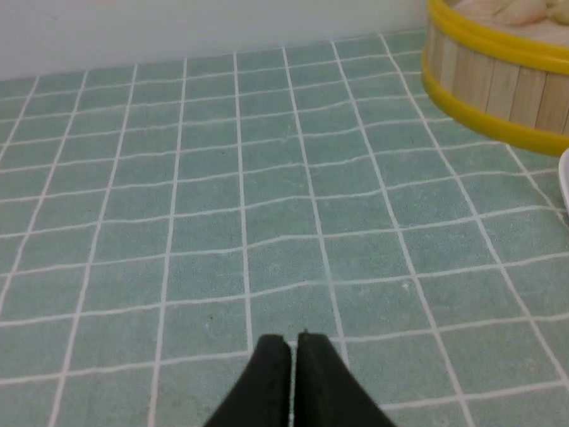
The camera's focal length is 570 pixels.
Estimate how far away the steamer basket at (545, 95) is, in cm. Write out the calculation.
True span ≈ 7.3 cm
Edge pixels: (536, 150), (560, 45)
Span in the image = √((560 - 536)² + (150 - 45)²) = 108 px
Distance = focal length · true span / span in the image = 570 · 7.3 / 108 = 38.5 cm
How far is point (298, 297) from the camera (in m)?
0.315
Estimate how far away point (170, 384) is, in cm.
28.1
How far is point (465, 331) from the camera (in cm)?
29.0
